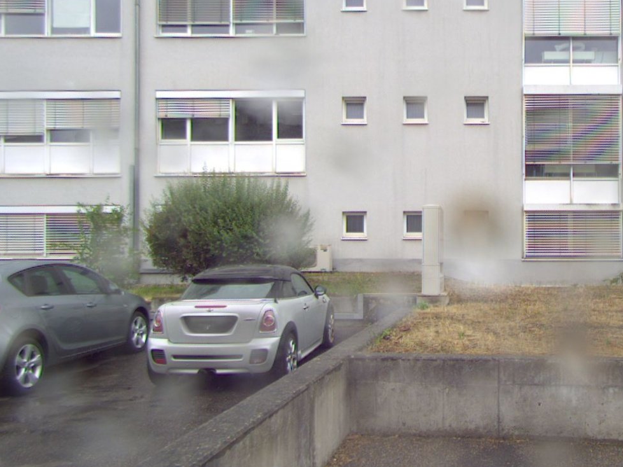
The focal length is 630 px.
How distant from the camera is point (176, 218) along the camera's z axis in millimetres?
13200

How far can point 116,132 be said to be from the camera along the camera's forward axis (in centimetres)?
1843

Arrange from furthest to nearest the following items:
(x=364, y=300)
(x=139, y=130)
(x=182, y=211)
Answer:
1. (x=139, y=130)
2. (x=182, y=211)
3. (x=364, y=300)

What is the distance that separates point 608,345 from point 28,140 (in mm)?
17379

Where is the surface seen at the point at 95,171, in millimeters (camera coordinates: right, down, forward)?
(-5870, -1642, 18540)

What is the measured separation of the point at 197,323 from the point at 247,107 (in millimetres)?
15562

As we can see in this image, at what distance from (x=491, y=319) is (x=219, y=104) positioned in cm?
1210

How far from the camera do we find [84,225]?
16.7 meters

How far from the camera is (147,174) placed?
18.3 metres

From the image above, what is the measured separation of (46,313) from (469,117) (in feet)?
40.5

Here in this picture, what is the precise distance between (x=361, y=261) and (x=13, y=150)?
10.2 m

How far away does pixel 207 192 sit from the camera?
13770 millimetres

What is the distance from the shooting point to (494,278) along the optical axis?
14.7 m

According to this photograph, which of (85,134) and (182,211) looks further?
(85,134)

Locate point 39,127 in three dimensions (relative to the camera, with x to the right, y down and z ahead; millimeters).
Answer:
(-7415, -2818, 18883)

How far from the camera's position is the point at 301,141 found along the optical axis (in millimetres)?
17738

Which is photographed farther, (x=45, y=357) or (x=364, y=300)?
(x=364, y=300)

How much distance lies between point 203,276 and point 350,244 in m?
10.3

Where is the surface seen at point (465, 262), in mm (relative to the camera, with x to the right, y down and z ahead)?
(4263, 767, 16835)

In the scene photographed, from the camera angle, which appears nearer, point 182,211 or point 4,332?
point 4,332

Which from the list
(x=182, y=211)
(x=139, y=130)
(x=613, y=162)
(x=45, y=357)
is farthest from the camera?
(x=139, y=130)

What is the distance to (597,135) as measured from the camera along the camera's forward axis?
53.7ft

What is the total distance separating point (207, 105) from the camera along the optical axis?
18120 millimetres
